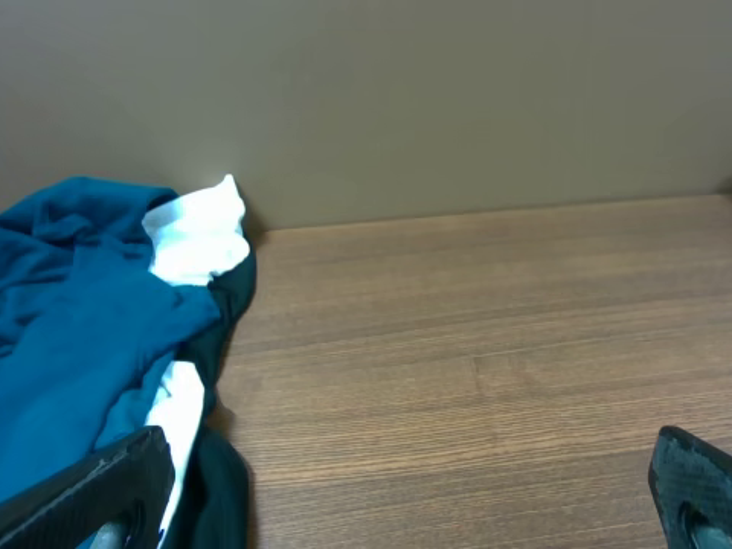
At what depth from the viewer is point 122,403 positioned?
12.78 inches

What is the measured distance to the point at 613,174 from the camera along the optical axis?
23.49 inches

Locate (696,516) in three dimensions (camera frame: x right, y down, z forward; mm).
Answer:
(55, 40, 76)

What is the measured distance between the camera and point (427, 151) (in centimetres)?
57.8

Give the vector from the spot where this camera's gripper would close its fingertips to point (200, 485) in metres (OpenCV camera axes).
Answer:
(-0.100, 0.084, 0.189)

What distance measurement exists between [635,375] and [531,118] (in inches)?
13.18

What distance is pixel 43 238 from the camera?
0.52 metres

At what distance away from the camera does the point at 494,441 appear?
306mm

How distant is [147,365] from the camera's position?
0.36 metres

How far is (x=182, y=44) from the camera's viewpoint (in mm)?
517

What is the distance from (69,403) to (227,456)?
108 millimetres

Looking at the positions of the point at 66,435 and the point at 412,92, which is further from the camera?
the point at 412,92

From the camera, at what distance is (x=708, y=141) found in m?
0.57

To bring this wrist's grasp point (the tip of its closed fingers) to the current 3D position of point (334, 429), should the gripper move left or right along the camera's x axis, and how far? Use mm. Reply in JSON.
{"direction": "left", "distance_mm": 29}

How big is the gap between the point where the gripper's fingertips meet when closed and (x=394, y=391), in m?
0.27

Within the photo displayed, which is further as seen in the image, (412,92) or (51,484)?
(412,92)

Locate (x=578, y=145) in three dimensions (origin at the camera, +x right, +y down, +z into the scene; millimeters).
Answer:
(258, -156, 576)

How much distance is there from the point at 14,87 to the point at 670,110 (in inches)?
28.29

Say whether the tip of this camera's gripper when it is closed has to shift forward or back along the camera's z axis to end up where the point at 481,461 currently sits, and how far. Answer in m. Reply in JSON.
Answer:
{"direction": "forward", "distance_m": 0.199}

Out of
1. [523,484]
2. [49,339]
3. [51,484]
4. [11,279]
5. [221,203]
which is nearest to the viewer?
[51,484]

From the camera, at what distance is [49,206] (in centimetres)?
53.3

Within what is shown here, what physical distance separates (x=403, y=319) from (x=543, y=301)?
128 millimetres

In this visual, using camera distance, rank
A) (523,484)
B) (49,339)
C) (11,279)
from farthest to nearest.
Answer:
(11,279)
(49,339)
(523,484)

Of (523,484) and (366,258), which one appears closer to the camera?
(523,484)

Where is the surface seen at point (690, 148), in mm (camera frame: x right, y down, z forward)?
(405, -158, 578)

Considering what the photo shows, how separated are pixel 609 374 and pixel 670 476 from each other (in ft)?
0.96

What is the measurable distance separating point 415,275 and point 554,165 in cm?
24.4
